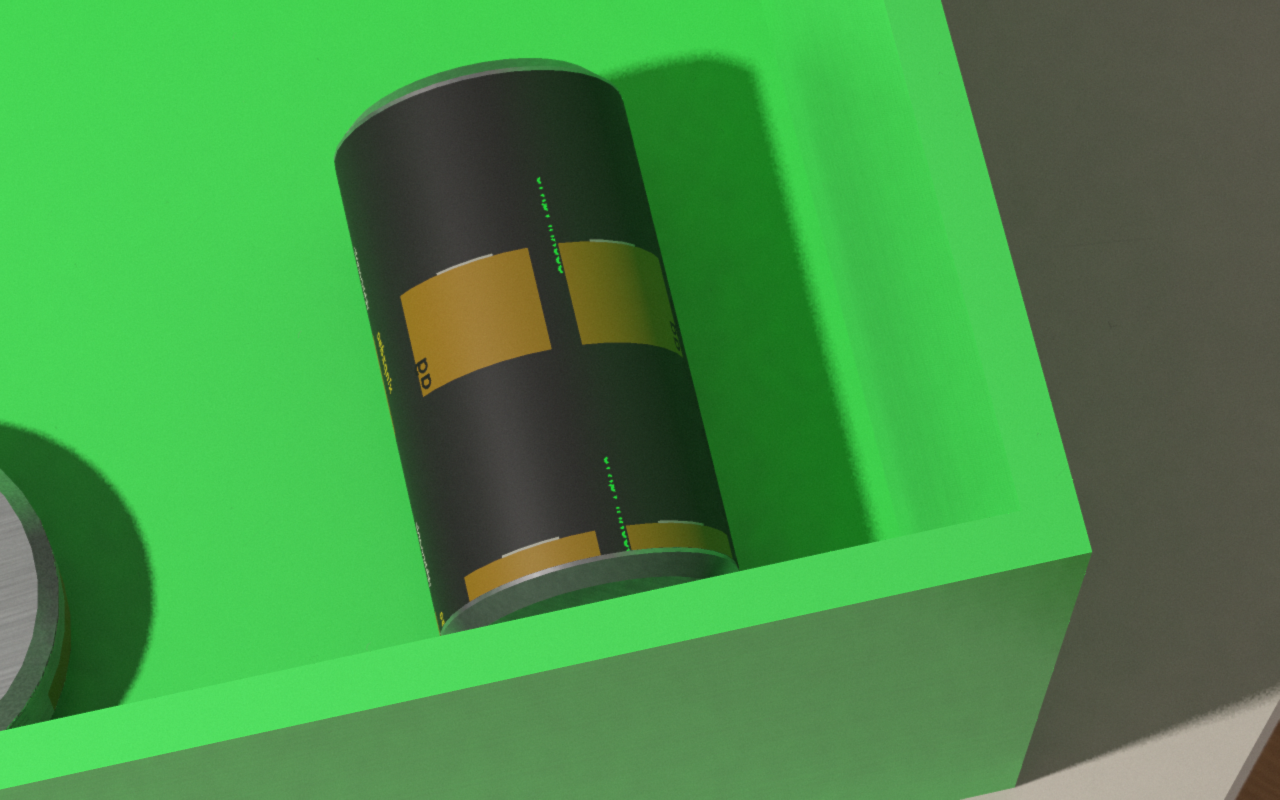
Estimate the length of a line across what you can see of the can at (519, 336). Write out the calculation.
Actual span ≈ 6.5 cm
Endpoints: (380, 368), (672, 302)
Apparent span = √((672 - 380)² + (368 - 302)²) = 299 px
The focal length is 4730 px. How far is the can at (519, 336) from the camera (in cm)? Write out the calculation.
Distance from the camera = focal length · actual span / apparent span = 4730 · 6.5 / 299 = 102.8 cm
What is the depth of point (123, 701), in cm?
104.5
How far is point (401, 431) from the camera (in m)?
1.023
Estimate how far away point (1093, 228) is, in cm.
108.9
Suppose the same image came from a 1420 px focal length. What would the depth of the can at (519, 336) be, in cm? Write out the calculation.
Distance from the camera = focal length · actual span / apparent span = 1420 · 6.5 / 299 = 30.9 cm
